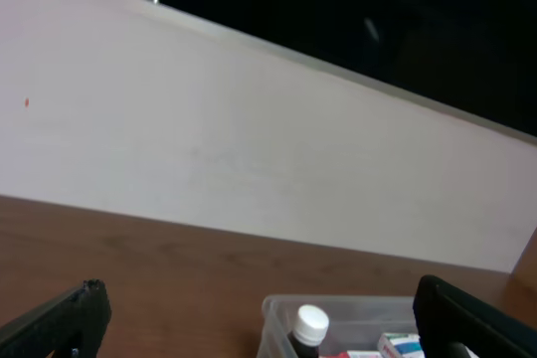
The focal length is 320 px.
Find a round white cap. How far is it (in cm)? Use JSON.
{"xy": [312, 319], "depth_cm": 28.8}
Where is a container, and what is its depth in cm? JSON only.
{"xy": [365, 316], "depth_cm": 38.9}
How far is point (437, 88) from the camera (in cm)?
73.3
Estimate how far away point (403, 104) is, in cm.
67.8
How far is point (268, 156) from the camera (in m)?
0.640
